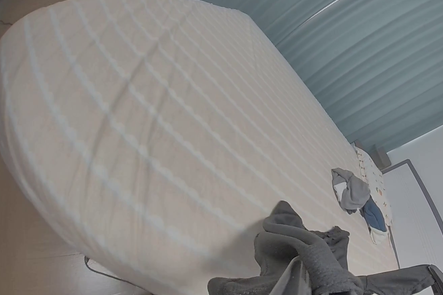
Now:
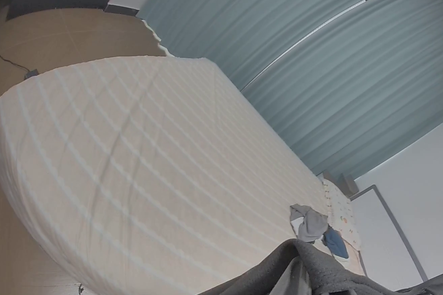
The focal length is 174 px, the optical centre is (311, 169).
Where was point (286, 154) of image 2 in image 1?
[323, 117]
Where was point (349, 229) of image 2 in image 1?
[383, 202]
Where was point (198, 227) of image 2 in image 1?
[241, 180]
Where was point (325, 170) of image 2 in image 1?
[357, 139]
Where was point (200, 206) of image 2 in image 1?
[242, 154]
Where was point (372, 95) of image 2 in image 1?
[415, 63]
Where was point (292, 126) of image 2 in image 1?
[327, 88]
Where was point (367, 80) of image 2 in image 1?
[410, 46]
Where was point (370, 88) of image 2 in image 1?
[413, 55]
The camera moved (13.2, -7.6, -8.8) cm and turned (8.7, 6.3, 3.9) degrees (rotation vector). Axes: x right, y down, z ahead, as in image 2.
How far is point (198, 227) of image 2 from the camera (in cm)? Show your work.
In image 1: (241, 180)
Lens distortion: too large to triangulate
Estimated depth ~ 43.3 cm
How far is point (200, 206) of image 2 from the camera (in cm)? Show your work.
In image 1: (242, 154)
Lens distortion: too large to triangulate
Estimated depth ~ 47.7 cm
